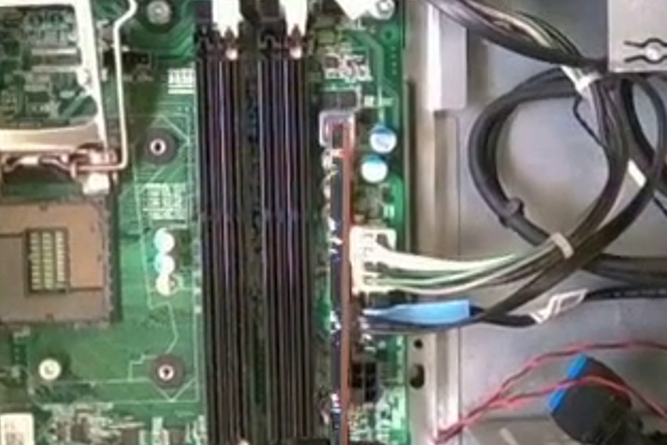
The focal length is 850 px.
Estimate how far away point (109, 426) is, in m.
0.284
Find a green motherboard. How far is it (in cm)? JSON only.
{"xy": [86, 326], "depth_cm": 28.1}
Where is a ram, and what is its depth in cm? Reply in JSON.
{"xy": [342, 284], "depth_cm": 26.7}
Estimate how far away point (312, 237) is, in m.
0.274
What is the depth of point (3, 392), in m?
0.283
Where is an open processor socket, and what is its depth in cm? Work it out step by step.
Pixel: (43, 254)
Opposite edges: (51, 203), (51, 322)
Span in the image = 322 - 203 = 119 px
Real span ≈ 4.0 cm
Depth = focal length · real span / span in the image = 850 · 4.0 / 119 = 28.6 cm
